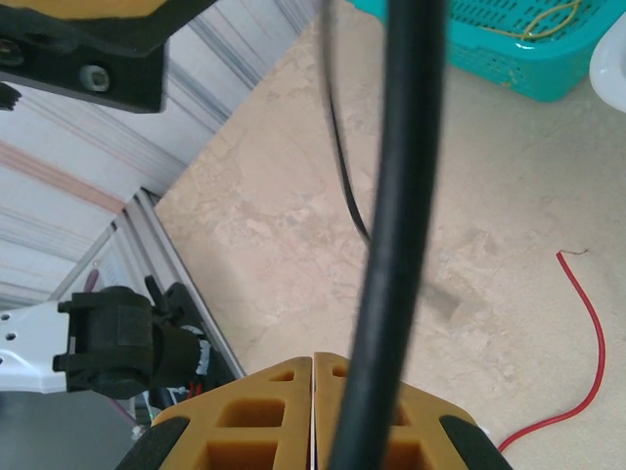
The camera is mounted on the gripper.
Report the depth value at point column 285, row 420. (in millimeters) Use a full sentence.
The distance between the camera and point column 285, row 420 comes out to 63 mm.
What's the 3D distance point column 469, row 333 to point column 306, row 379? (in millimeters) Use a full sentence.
The distance of point column 469, row 333 from point column 306, row 379 is about 262 mm.
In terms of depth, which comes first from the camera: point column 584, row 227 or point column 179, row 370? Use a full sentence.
Between point column 584, row 227 and point column 179, row 370, the lens is nearest to point column 584, row 227.
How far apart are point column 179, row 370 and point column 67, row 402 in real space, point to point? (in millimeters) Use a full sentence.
Going straight from point column 179, row 370 to point column 67, row 402 covers 280 mm.
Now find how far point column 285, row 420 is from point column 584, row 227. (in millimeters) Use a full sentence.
Measured in 3D, the distance from point column 584, row 227 to point column 285, row 420 is 308 mm.
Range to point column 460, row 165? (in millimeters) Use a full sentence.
From the look of it, point column 460, row 165 is 354 mm from the camera.
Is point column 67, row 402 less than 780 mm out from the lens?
yes
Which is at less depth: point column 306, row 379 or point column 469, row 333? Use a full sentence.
Of the two, point column 306, row 379 and point column 469, row 333, the one nearest the camera is point column 306, row 379.
